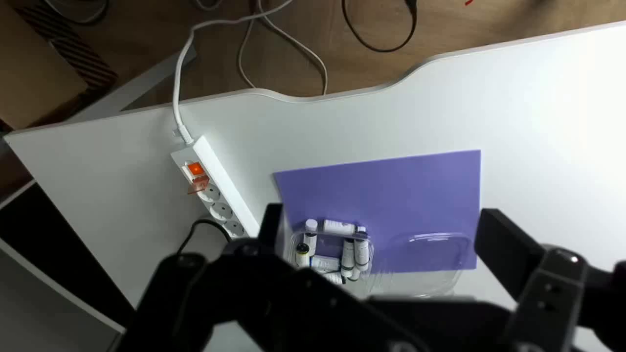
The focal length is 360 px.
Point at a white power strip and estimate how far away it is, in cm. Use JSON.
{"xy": [220, 198], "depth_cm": 60.2}
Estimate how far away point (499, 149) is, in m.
0.537
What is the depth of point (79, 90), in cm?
116.6
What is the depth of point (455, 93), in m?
0.498
